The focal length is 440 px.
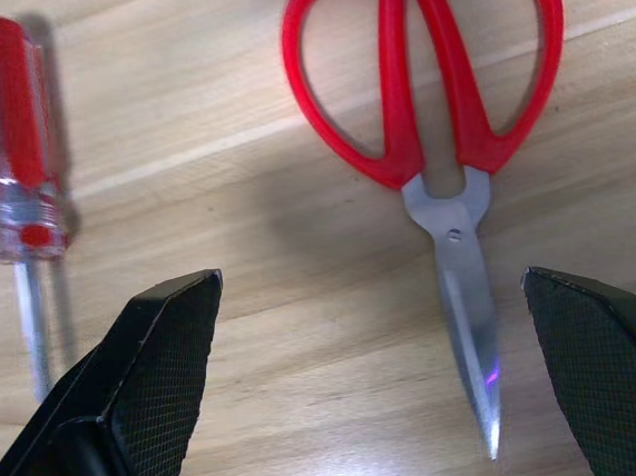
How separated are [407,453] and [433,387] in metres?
0.023

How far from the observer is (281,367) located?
0.147 metres

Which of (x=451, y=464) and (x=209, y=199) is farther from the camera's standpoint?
(x=209, y=199)

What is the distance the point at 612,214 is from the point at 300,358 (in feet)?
0.361

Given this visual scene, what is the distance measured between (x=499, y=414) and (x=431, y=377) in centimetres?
2.3

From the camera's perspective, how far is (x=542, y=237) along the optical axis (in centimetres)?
13.5

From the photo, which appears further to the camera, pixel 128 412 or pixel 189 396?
pixel 189 396

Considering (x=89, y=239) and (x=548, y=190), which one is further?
(x=89, y=239)

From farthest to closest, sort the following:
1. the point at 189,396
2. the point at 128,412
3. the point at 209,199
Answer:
the point at 209,199 > the point at 189,396 > the point at 128,412

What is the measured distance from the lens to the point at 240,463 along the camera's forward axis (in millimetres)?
146

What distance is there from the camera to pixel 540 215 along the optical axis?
5.37 inches

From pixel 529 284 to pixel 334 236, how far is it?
6.7 cm

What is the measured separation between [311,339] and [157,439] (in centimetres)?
8.1

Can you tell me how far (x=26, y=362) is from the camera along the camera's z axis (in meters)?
0.164

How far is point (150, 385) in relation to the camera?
67 millimetres

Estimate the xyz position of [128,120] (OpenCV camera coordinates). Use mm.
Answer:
(-72, -45, 170)

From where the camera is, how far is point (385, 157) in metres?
0.146

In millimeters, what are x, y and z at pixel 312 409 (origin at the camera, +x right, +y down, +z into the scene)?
(-2, 57, 144)

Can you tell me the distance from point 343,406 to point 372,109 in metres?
0.102

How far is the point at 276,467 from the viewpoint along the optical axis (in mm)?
143

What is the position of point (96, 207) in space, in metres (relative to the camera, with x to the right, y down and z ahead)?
(-0.084, -0.011, 0.167)

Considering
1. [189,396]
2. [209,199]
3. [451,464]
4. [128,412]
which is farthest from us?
[209,199]

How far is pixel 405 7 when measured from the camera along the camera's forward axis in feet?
0.508
